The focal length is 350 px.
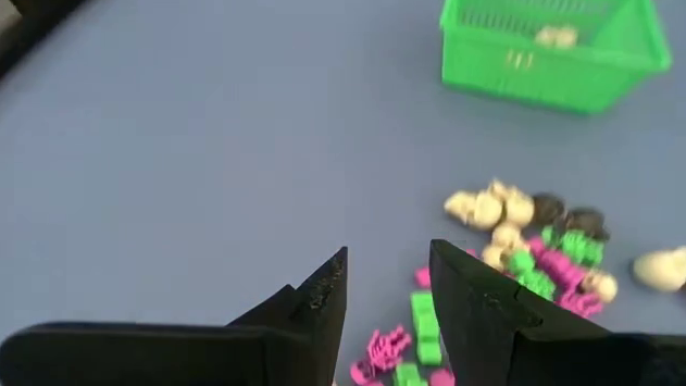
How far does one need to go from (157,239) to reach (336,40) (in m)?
0.233

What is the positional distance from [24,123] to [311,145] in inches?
8.63

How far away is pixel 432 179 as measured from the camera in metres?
0.241

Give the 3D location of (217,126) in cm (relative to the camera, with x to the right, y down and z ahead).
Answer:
(-9.4, -5.0, 26.7)

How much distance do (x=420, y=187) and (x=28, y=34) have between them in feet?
1.210

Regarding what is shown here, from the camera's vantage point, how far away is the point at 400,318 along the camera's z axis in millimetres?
189

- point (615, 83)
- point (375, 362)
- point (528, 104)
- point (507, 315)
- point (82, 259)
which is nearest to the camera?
point (507, 315)

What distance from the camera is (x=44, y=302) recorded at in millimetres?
192

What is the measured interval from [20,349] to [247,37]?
343 mm

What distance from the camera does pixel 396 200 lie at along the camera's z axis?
0.758ft

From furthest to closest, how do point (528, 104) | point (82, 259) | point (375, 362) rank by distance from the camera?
1. point (528, 104)
2. point (82, 259)
3. point (375, 362)

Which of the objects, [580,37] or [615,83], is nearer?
[615,83]

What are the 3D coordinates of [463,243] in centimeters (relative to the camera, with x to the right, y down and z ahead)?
(7.4, 3.1, 21.4)

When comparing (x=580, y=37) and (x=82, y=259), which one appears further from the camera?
(x=580, y=37)

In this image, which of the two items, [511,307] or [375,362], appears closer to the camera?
[511,307]

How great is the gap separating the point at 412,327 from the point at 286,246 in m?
0.085

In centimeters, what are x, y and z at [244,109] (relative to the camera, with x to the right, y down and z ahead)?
(-7.8, -6.6, 27.8)

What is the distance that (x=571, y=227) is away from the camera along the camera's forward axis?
213 millimetres

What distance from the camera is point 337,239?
8.44 inches

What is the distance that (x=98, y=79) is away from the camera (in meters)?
0.297

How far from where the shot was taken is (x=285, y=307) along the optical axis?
2.57 inches

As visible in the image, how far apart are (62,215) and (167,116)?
9.8cm

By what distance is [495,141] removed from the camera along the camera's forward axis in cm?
26.1
